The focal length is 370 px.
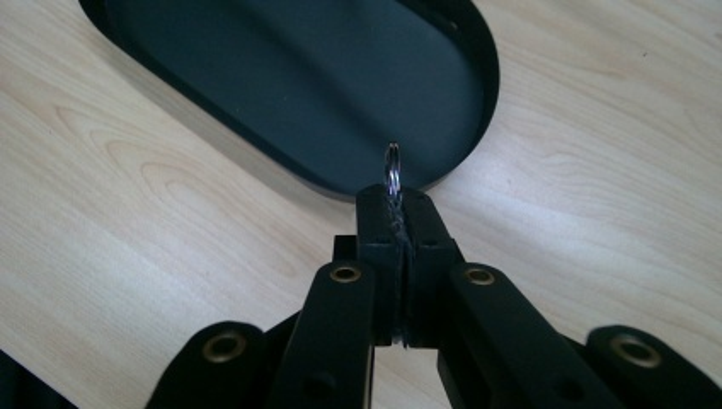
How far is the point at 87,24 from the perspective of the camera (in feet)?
0.862

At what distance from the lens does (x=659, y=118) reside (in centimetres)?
24.3

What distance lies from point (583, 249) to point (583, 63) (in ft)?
0.414

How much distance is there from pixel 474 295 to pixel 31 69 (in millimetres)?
334

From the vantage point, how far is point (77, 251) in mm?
237

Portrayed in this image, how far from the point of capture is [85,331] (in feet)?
0.754

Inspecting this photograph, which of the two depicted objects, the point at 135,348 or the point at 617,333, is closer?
the point at 617,333

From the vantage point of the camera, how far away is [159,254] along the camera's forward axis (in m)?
0.236

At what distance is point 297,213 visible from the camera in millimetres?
239

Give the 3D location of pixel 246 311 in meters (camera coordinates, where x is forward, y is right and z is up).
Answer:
(0.230, -0.071, -0.066)

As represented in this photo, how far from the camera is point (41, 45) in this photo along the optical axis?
0.261 m

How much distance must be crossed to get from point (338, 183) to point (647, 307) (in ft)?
0.672

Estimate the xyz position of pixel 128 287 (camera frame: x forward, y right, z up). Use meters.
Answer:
(0.233, -0.147, -0.053)

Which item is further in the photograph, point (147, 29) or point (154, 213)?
point (147, 29)

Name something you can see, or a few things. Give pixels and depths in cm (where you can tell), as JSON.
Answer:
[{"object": "thin metal ring", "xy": [392, 167]}, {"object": "oval black tray", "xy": [489, 80], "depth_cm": 23.7}]

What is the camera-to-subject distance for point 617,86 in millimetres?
247

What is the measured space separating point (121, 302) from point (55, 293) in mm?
44
